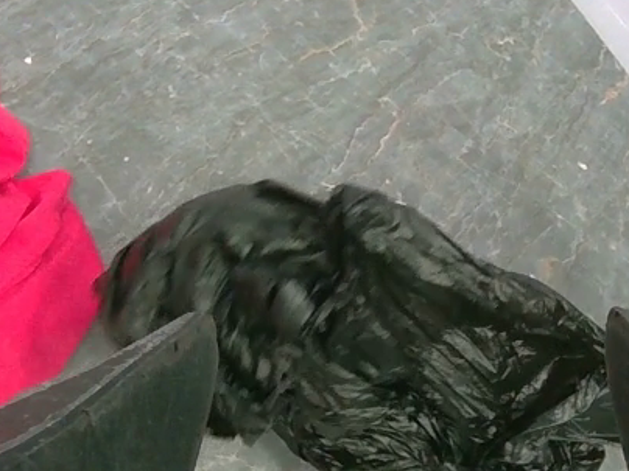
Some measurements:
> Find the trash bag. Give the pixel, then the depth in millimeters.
(399, 334), 345 millimetres
